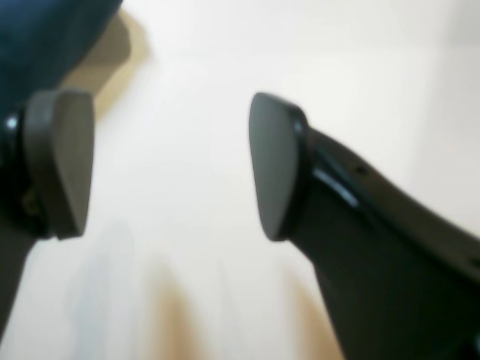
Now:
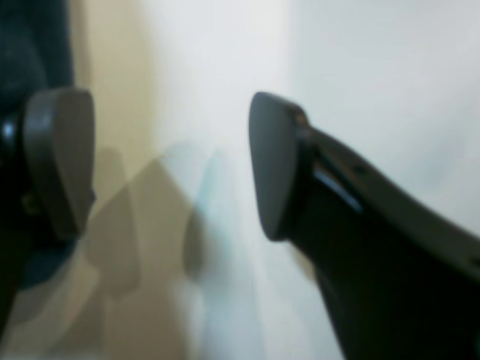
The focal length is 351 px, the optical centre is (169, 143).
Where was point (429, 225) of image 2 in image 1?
on the gripper
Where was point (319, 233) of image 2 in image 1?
on the gripper
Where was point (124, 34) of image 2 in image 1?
hidden
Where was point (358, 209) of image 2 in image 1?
on the gripper
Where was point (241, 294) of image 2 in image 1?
out of view
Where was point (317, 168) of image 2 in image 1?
on the gripper
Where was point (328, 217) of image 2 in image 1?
on the gripper
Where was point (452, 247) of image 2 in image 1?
on the gripper
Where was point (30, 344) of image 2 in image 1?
out of view
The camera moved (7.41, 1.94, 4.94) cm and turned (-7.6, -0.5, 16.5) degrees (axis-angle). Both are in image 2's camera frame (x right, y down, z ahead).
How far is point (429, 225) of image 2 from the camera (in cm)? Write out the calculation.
In image 1: it moves with the camera, so can't triangulate
Depth ≈ 5.9 cm
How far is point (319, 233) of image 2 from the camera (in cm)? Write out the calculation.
In image 1: it moves with the camera, so can't triangulate
Depth ≈ 7.9 cm
